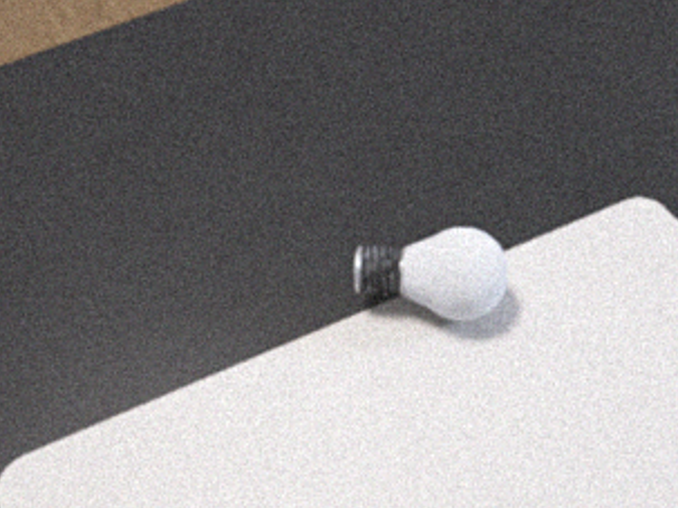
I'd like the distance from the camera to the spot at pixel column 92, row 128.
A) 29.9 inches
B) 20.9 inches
B
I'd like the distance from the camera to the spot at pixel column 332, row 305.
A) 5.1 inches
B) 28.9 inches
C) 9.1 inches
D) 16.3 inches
D
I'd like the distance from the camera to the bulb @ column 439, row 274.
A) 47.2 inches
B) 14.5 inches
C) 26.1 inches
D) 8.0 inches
B
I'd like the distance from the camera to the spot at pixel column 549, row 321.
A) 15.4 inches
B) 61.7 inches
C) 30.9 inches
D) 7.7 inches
A
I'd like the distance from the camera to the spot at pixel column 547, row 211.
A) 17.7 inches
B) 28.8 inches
A
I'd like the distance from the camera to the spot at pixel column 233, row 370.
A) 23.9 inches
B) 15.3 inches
B
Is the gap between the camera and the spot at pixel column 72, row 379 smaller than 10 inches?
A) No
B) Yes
A
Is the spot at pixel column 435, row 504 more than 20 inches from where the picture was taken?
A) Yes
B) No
B
